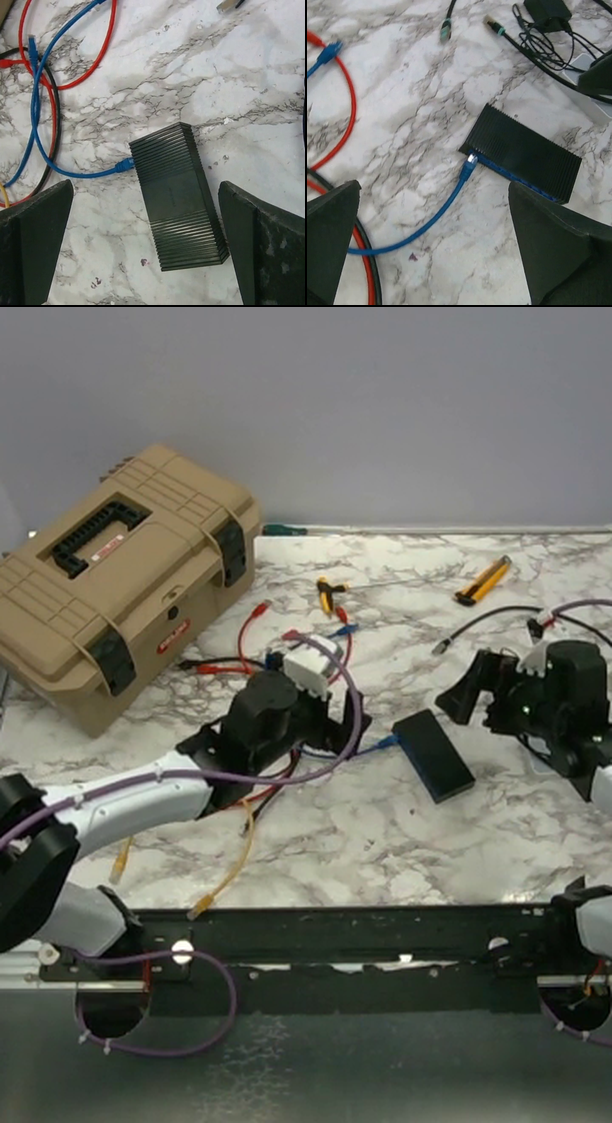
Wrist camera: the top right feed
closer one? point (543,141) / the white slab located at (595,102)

point (543,141)

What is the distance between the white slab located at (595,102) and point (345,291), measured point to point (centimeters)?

39.4

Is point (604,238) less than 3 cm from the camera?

no

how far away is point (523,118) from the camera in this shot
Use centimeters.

35.5

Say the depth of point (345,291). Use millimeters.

230

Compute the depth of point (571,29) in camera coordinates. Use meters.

0.420

